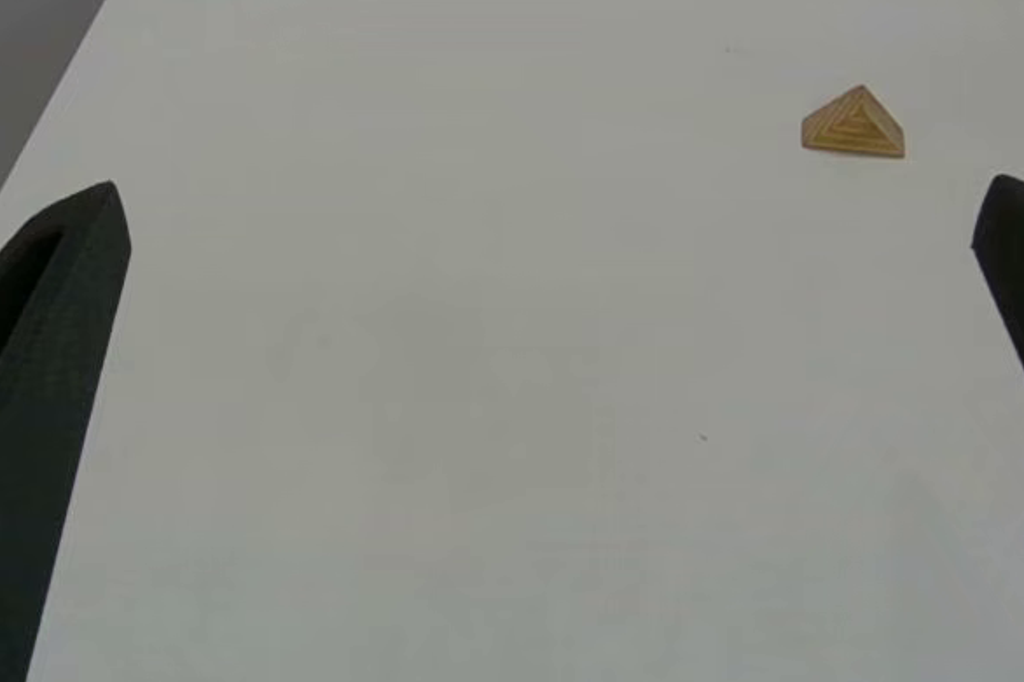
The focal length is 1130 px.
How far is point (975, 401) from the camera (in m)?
0.424
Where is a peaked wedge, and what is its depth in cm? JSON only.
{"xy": [855, 126], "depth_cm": 53.8}
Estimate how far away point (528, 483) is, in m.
0.398
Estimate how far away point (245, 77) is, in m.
0.601
